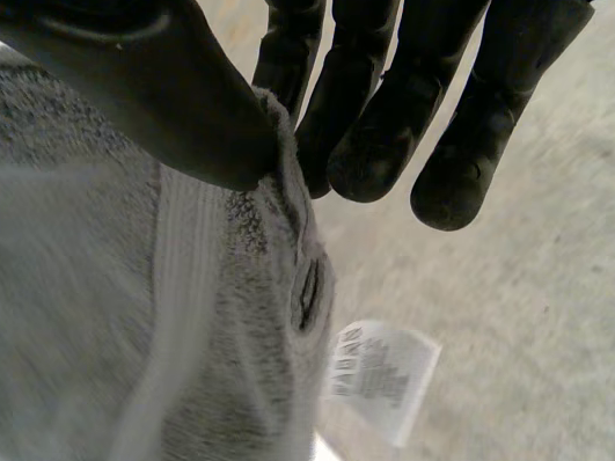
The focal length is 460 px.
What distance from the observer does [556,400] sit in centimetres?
58.2

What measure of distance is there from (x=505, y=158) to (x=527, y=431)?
0.362 meters

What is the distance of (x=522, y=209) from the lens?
1.984ft

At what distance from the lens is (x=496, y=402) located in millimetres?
608

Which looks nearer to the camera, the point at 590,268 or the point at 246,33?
the point at 590,268

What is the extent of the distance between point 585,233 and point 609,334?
128 millimetres

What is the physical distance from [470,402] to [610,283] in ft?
0.774

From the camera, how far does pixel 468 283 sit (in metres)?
0.627

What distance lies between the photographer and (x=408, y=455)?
0.649 meters

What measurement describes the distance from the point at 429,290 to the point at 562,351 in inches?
7.17

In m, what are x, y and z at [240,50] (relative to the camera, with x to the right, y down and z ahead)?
(-0.115, -0.307, 0.777)

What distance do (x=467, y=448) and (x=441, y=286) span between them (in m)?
0.223

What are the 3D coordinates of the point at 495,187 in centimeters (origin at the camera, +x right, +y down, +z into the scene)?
(25.4, -5.9, 61.9)

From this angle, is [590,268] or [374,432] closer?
[590,268]

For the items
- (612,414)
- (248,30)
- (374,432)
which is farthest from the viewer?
(248,30)

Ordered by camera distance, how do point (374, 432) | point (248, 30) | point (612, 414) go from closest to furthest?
point (612, 414) → point (374, 432) → point (248, 30)

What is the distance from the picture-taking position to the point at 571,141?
0.587 meters

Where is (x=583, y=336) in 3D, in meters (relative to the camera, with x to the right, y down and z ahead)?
(0.349, 0.134, 0.573)

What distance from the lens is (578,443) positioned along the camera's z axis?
571mm

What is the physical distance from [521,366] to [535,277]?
119 mm

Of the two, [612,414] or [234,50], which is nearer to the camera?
[612,414]

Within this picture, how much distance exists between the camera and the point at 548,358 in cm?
58.7

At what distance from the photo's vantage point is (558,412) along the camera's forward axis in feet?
1.903
